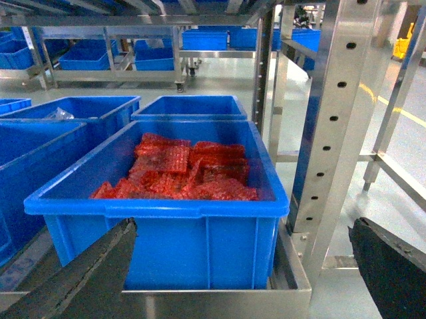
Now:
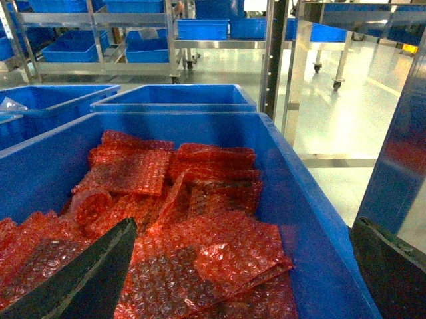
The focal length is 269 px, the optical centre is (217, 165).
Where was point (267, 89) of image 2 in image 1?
[257, 99]
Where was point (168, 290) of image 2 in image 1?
hidden
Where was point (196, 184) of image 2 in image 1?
[206, 167]
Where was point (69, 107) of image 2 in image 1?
[112, 116]
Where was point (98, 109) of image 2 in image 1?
[137, 118]
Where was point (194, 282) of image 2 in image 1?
hidden
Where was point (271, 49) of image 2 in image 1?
[260, 71]
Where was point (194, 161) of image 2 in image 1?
[205, 153]
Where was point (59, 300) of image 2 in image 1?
on the gripper
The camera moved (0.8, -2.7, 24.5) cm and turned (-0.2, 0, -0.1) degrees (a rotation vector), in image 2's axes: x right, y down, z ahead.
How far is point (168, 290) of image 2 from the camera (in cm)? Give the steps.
Match in image 1: hidden, so can't triangulate
Depth ≈ 22.5 cm
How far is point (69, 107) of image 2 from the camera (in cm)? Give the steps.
Match in image 1: (112, 116)
Lens distortion: small
With the camera's turn undone = (112, 116) rotated by (0.2, 0, 0.1) degrees = (112, 115)
Shift in x = 112 - 69 = 43 px
Pixels from centre = 112 - 217 = -105 px
Depth = (focal length × move right - pixels from centre × move ahead) / shift = (269 × 0.8 - (-105) × 24.5) / 43 = (215.2 - (-2572.5)) / 43 = 2787.7 / 43 = 64.8 cm
